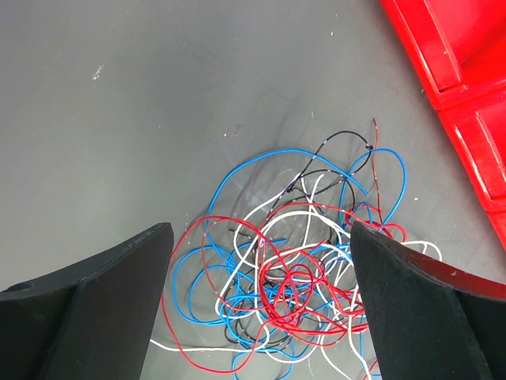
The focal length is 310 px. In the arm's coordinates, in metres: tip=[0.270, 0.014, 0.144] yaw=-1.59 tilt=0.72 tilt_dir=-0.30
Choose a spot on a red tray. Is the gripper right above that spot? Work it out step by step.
Red tray: at (471, 66)
Going straight down, the gripper lands at: (227, 186)
Offset right in the image ≈ 0.225 m
Offset up in the image ≈ 0.104 m
Image right, in the arm's axes = (cos(yaw), sin(yaw)) = (cos(-1.59), sin(-1.59)) = (-0.019, -1.000)
Image up, in the arm's axes = (-sin(yaw), cos(yaw)) = (1.000, -0.019)
Move = offset right × image right + offset up × image up = 0.225 × (-0.019, -1.000) + 0.104 × (1.000, -0.019) = (0.100, -0.227) m
New position = tip + move = (0.270, 0.014) + (0.100, -0.227) = (0.370, -0.213) m
Length of the move = √(0.100² + (-0.227)²) = 0.248 m
Lined up (within 0.02 m)? 0.248 ≥ 0.02, so no
